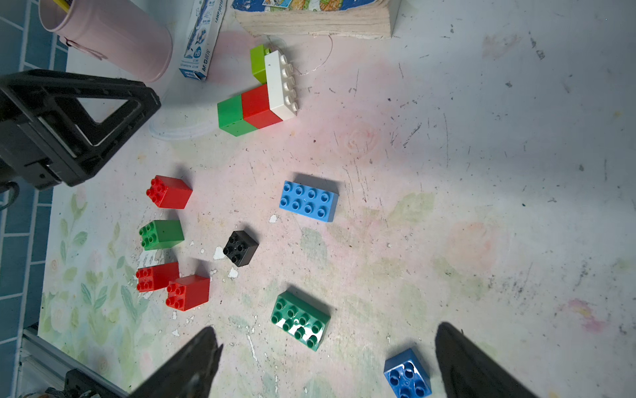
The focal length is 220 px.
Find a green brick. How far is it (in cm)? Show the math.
Pixel: (296, 317)
Opposite edges: (275, 305), (323, 334)
Size in the image = √((323 - 275)² + (334 - 305)²) = 56 px
True size ≈ 6.3 cm
Distance = focal length × true size / size in the image = 220 × 6.3 / 56 = 24.8 cm
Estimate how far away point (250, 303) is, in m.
0.301
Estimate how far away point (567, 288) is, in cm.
19.0
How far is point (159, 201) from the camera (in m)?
0.320
